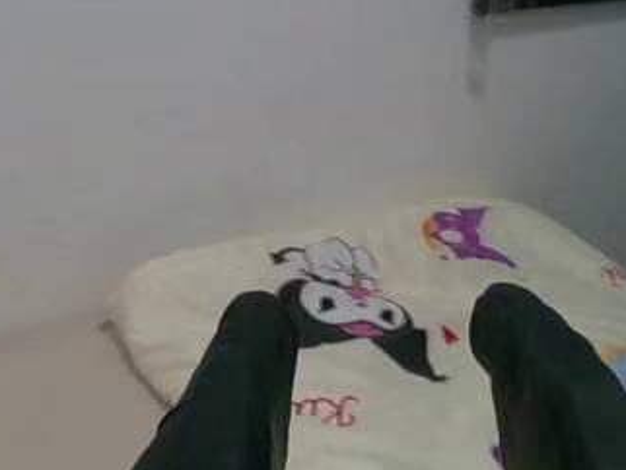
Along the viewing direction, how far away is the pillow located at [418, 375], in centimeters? Approximately 82.6 centimeters.
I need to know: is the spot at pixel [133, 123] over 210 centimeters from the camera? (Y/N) N
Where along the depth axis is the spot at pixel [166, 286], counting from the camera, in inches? Maybe 35.9 inches.
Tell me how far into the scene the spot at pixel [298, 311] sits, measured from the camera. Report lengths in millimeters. Its depth is about 904 millimeters.
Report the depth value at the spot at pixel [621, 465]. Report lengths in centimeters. 7.1 centimeters from the camera.
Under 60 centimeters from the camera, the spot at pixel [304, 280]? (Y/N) N
